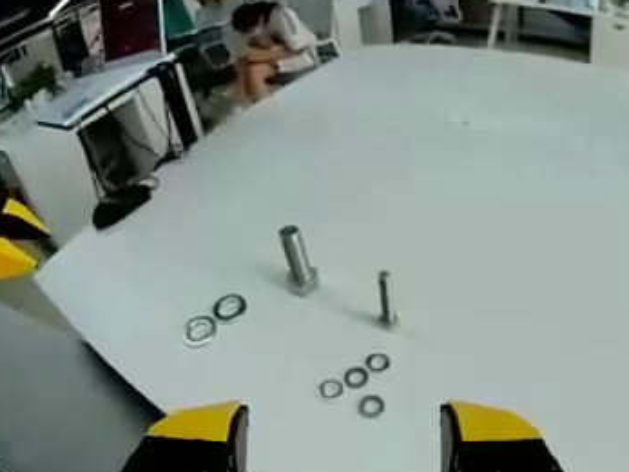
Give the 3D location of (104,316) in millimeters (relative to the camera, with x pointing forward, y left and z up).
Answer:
(394, 246, -93)

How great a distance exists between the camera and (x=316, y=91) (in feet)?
2.81

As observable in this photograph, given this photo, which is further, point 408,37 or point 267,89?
point 408,37

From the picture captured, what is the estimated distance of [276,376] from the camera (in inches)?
11.80

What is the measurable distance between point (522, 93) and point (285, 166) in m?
0.52

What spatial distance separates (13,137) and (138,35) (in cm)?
183.0

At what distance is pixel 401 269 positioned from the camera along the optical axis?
36.8 centimetres

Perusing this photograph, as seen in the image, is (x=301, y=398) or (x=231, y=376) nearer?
(x=301, y=398)

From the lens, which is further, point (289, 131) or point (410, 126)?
point (289, 131)

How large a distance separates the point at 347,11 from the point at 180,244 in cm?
372.5

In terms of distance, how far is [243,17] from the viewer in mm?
2200

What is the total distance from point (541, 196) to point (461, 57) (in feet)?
2.32

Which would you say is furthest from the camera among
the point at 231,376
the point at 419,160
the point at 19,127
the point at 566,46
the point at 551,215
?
the point at 566,46

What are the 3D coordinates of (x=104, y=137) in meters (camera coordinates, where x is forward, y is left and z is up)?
(2.366, 1.491, 0.699)

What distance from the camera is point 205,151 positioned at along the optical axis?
27.33 inches

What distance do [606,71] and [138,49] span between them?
120.0 cm

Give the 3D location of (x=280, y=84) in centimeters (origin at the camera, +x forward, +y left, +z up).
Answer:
(233.4, 22.5, 97.4)

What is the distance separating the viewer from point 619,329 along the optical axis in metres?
0.25

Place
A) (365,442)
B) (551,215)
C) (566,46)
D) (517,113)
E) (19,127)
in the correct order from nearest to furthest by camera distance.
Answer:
(365,442) → (551,215) → (517,113) → (19,127) → (566,46)

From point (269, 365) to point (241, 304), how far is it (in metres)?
0.08

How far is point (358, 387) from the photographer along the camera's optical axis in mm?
278

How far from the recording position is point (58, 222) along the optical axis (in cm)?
190.9

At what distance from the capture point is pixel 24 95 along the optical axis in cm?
266.4
